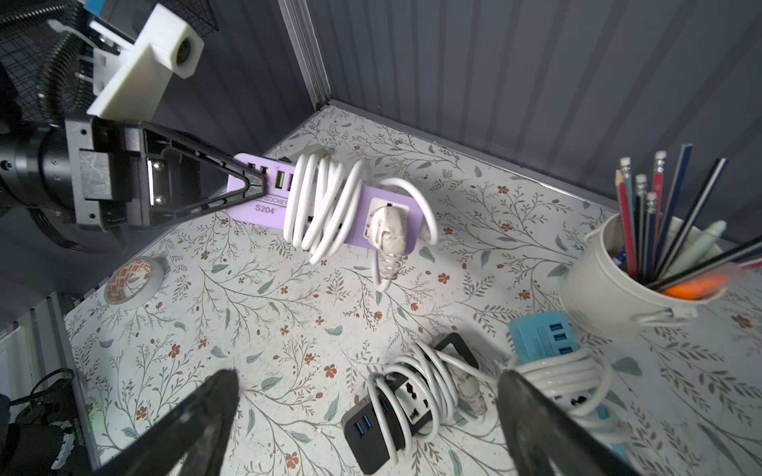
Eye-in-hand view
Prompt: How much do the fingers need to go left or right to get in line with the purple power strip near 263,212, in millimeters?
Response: left by 84

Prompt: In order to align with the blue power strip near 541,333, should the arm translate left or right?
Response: right

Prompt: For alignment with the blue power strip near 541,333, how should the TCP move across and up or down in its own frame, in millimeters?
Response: right by 177 and down by 122

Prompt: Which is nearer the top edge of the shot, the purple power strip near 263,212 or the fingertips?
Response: the purple power strip near 263,212

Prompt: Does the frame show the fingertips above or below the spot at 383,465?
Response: above

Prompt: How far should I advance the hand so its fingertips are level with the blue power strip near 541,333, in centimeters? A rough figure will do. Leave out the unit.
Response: 14

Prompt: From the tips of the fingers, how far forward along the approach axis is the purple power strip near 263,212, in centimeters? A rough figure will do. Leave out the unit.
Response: 13

